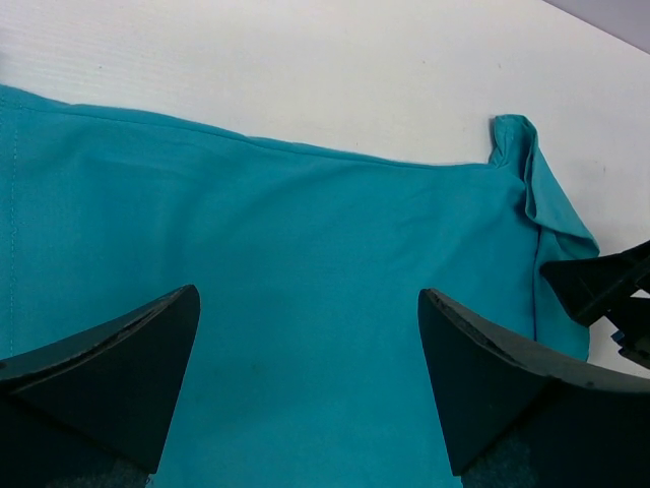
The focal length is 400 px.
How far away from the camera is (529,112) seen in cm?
40.7

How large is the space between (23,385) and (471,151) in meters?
0.367

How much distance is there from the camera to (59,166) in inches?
8.19

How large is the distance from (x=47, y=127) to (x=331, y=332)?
0.208 metres

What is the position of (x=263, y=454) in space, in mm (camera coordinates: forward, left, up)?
(253, 38, -132)

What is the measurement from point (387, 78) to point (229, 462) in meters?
0.299

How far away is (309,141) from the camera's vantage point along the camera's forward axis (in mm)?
283

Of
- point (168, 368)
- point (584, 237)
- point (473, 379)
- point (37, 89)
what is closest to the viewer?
point (473, 379)

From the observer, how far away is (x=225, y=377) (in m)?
0.245

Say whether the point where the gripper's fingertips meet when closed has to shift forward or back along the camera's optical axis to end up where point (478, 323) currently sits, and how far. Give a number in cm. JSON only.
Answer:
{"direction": "back", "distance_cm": 4.4}

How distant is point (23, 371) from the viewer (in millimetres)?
70

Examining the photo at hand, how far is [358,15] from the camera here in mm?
311

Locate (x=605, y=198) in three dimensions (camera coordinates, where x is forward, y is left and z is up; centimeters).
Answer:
(46.7, -33.5, 5.9)

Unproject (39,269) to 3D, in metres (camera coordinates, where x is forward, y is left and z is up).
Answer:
(0.201, 0.145, -0.011)

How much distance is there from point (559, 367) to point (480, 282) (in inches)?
11.58

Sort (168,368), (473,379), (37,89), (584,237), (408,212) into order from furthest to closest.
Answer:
(584,237) > (408,212) > (37,89) > (168,368) > (473,379)

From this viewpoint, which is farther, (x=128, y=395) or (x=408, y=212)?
(x=408, y=212)

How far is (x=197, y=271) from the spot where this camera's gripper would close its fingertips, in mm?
115

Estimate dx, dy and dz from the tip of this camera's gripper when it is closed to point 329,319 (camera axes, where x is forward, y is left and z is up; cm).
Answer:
(13.1, -1.0, -3.3)

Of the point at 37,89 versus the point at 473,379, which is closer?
the point at 473,379

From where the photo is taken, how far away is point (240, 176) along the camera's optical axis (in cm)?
25.5

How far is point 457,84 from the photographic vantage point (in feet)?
1.176

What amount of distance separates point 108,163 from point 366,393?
0.227 meters

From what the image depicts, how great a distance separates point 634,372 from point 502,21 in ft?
1.410

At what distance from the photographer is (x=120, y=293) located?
220mm

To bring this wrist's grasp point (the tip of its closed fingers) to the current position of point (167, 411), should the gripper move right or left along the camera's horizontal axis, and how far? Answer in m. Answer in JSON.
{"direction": "left", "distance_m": 0.042}

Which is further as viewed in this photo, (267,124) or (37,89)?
(267,124)
